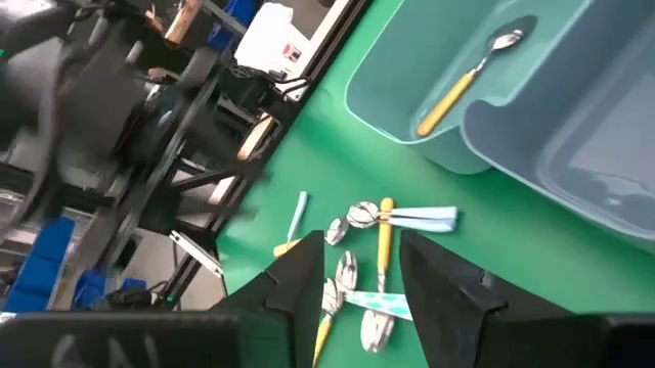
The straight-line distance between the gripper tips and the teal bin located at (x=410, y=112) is 382 mm.
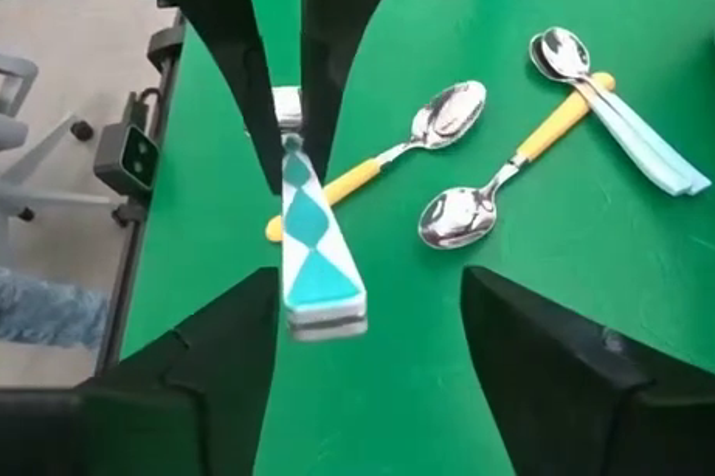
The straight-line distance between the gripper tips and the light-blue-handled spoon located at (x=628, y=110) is 317 mm.
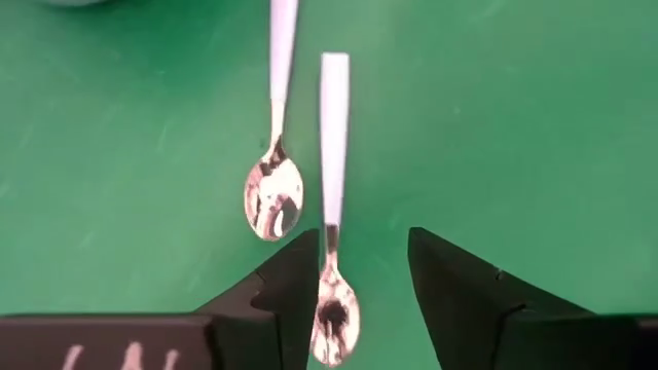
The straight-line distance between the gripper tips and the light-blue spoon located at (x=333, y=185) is 69 mm.
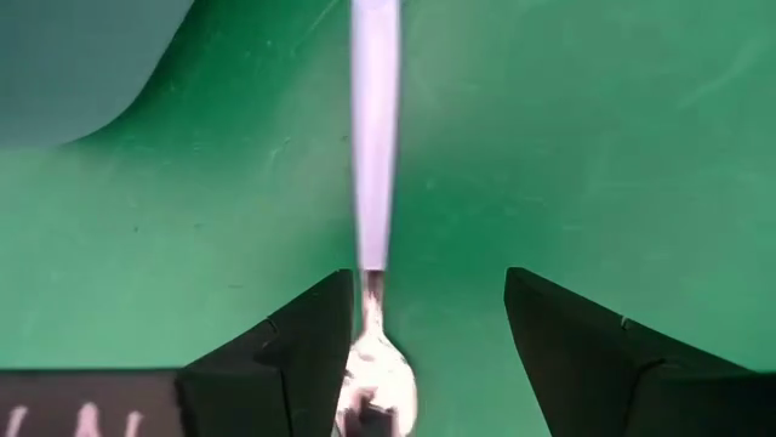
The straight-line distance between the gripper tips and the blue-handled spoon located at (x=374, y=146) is 49 mm.
